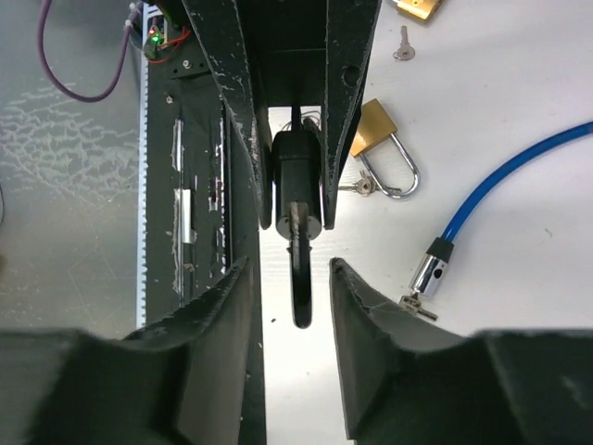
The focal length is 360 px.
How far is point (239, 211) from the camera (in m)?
0.466
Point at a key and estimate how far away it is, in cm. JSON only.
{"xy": [406, 53], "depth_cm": 41.6}
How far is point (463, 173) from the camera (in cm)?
38.4
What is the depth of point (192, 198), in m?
0.469
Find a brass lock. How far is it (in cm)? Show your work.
Position in the image: (377, 127)
Edge pixels: (365, 165), (400, 140)
Apparent size = √((400 − 365)² + (165 − 140)²) = 43 px
Actual size ≈ 4.7 cm
Depth = focal length × actual size ÷ apparent size = 360 × 4.7 ÷ 43 = 39.3 cm
